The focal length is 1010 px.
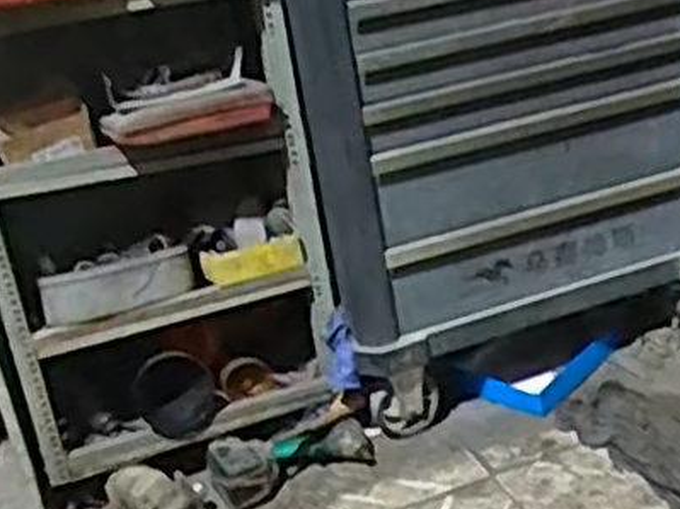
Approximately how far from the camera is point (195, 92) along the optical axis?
1770 mm

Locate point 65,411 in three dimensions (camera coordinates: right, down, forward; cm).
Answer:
(-49.5, 28.3, 186.3)

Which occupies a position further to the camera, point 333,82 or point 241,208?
point 241,208

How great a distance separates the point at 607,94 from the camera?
184.6cm

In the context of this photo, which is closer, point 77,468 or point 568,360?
point 77,468

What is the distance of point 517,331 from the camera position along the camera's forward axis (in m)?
1.990

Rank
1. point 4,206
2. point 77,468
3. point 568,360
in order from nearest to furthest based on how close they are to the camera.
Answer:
1. point 4,206
2. point 77,468
3. point 568,360

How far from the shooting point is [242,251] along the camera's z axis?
1.862 meters

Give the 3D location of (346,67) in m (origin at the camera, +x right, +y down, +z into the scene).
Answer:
(0.011, -0.307, 1.660)

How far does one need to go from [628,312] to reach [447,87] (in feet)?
2.146

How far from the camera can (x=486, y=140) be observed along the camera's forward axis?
5.880ft

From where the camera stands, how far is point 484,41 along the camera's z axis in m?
1.727

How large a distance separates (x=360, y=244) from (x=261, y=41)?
1.291 feet

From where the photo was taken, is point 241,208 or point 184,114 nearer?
point 184,114

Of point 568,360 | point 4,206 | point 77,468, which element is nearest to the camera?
point 4,206

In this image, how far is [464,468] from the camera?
1817 millimetres

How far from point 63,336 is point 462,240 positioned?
71.4 cm

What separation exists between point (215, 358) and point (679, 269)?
3.067 feet

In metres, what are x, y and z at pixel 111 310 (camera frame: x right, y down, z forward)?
(-0.407, 0.100, 1.835)

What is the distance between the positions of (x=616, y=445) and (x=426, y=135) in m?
0.654

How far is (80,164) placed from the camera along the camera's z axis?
1708mm

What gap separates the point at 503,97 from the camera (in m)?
1.795

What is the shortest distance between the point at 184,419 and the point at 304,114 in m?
0.617
